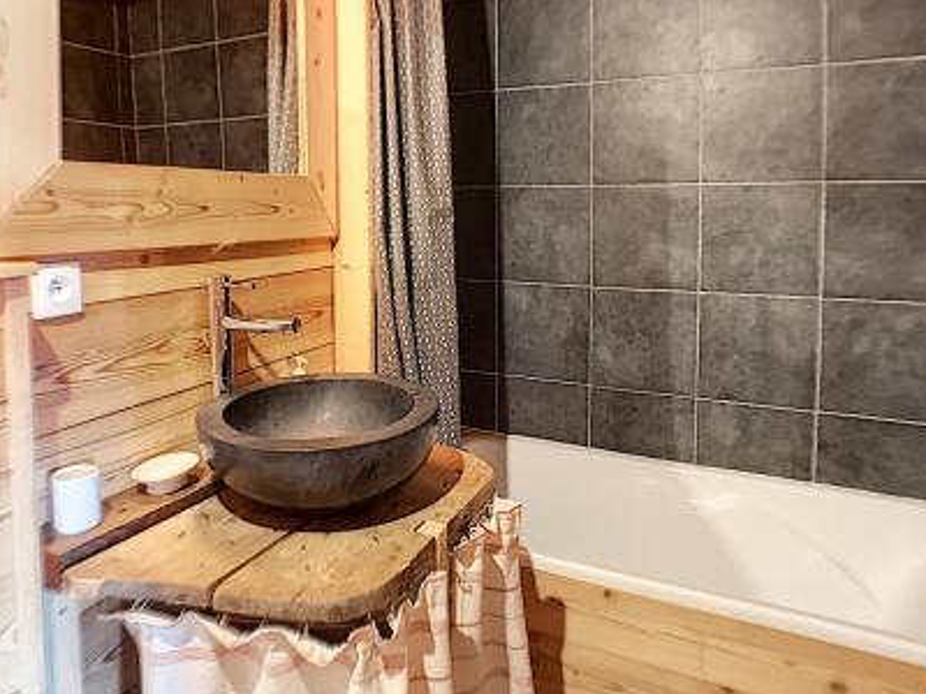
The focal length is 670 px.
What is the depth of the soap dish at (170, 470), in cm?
124.5
